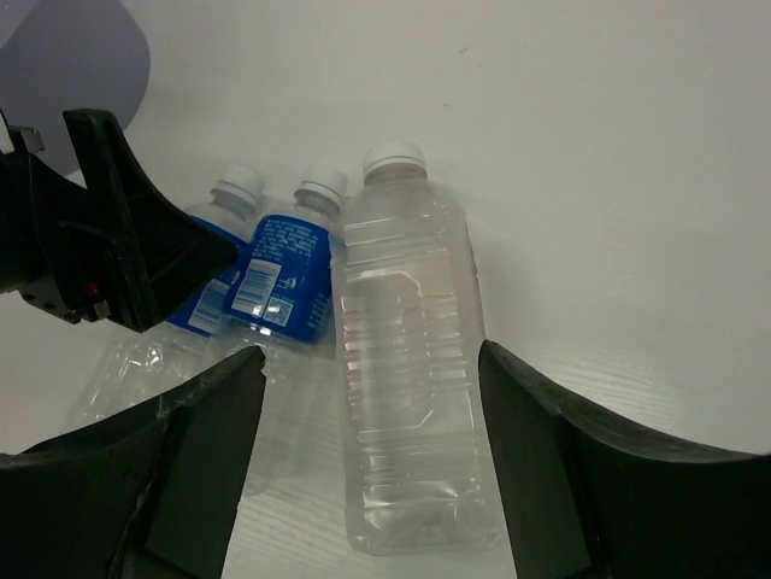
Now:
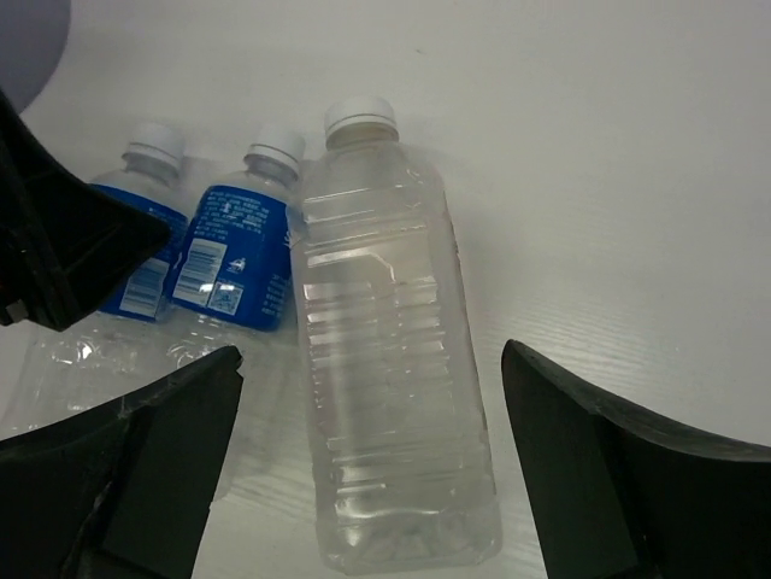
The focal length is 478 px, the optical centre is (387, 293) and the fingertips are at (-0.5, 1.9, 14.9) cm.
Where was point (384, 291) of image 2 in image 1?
[411, 304]
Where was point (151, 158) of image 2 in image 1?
[234, 195]
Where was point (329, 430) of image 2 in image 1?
[360, 424]
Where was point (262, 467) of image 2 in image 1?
[295, 470]
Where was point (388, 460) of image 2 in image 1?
[410, 452]
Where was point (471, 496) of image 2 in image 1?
[484, 488]
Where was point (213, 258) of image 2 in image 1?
[269, 276]
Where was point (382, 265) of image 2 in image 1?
[411, 282]
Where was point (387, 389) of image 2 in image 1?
[412, 388]
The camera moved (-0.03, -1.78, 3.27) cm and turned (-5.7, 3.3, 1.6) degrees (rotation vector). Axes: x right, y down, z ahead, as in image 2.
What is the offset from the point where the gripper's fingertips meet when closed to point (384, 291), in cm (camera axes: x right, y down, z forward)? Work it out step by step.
In image 1: (411, 304)
Lens distortion: small
Without the rotation = (411, 304) rotated by (5.7, -3.3, -1.6) degrees = (383, 256)
Parallax in y = 256 - 291 = -35 px
Pixels from centre = 256 - 293 = -37 px
Depth = (focal length * move down - pixels from centre * move ahead) / parallax = (478 * (-1.78) - (-37) * 3.27) / (-35) = (-850.84 - (-120.99)) / (-35) = -729.85 / (-35) = 20.9 cm
Right of the camera = (x - centre x) * depth / focal length = (384 - 387) * 20.9 / 478 = -0.1 cm
Down from the camera = (y - centre y) * depth / focal length = (291 - 293) * 20.9 / 478 = -0.1 cm
From the fingertips = (right, down, depth) - fingertips = (-0.1, -0.1, 20.9) - (-0.5, 1.9, 14.9) = (0.4, -2.0, 6.0) cm
Between the fingers? no
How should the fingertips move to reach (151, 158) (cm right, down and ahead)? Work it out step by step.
In image 1: (234, 195)
Lens distortion: too large to triangulate
Depth by eye ≈ 27.6 cm
Right of the camera ≈ -13.8 cm
Down from the camera ≈ -7.8 cm
From the fingertips = (right, down, depth) - fingertips = (-13.8, -7.8, 27.6) - (-0.5, 1.9, 14.9) = (-13.3, -9.7, 12.7) cm
Between the fingers? no
